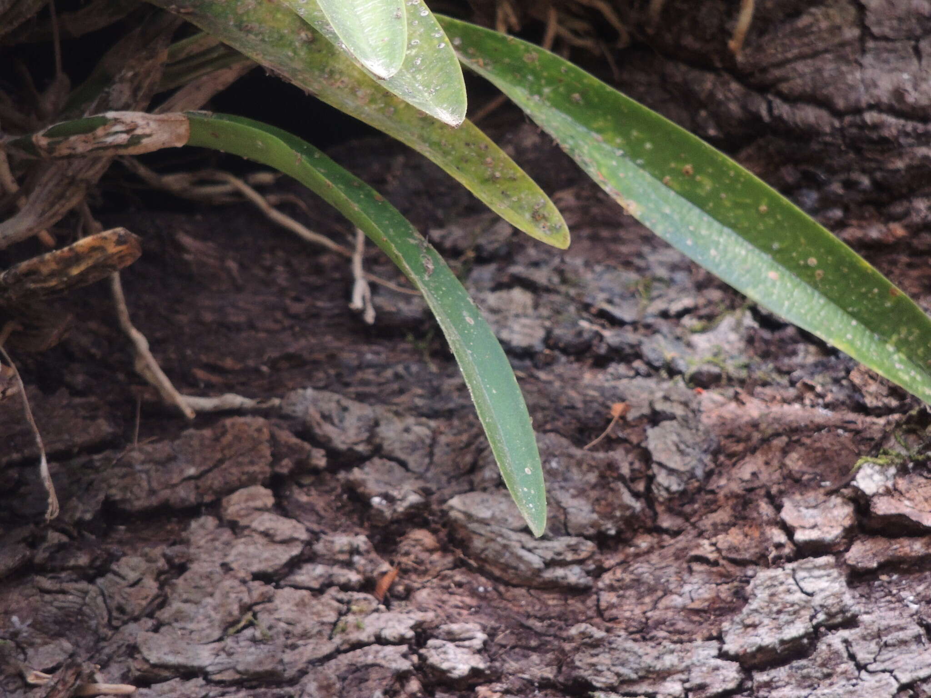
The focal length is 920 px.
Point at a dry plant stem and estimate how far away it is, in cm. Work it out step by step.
Position in the image: (361, 283)
Edges: (356, 228), (366, 324)
Apparent size = √((366 - 356)² + (324 - 228)²) = 97 px
True size ≈ 2.2 cm
Distance = focal length · true size / apparent size = 920 · 2.2 / 97 = 20.9 cm
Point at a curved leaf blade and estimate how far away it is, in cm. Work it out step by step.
Position in the image: (425, 276)
Edges: (202, 112), (545, 526)
Apparent size = √((545 - 202)² + (526 - 112)²) = 538 px
True size ≈ 9.2 cm
Distance = focal length · true size / apparent size = 920 · 9.2 / 538 = 15.7 cm
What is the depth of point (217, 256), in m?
0.216
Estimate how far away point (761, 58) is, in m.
0.195
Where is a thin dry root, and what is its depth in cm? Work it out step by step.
Position in the image: (145, 353)
Edges: (110, 276), (188, 418)
Apparent size = √((188 - 110)² + (418 - 276)²) = 162 px
True size ≈ 3.3 cm
Distance = focal length · true size / apparent size = 920 · 3.3 / 162 = 18.7 cm
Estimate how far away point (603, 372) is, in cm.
19.8
